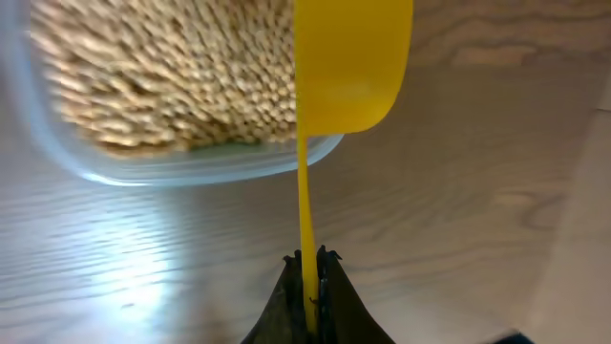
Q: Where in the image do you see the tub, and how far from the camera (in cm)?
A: [191, 174], 17 centimeters
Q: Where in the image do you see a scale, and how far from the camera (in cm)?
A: not in this picture
